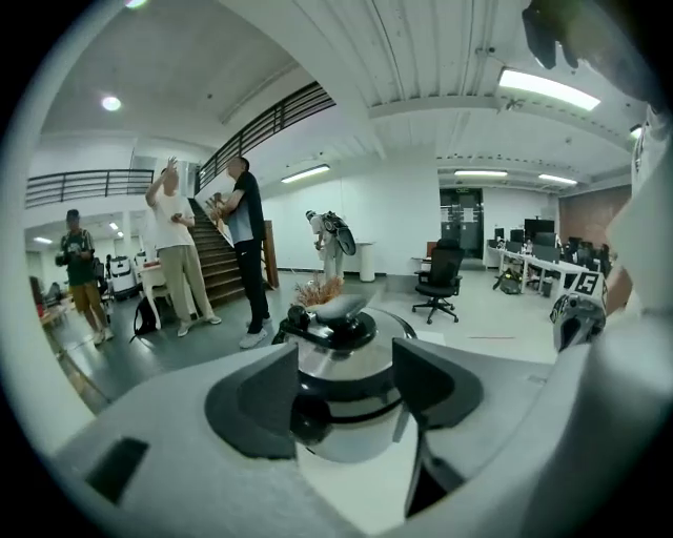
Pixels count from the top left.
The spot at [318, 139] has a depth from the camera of 90.2 in.
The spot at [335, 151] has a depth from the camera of 107.9 in.
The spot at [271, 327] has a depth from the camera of 63.2 in.
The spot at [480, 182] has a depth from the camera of 128.5 in.
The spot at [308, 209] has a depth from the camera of 144.7 in.
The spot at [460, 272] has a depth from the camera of 155.6 in.
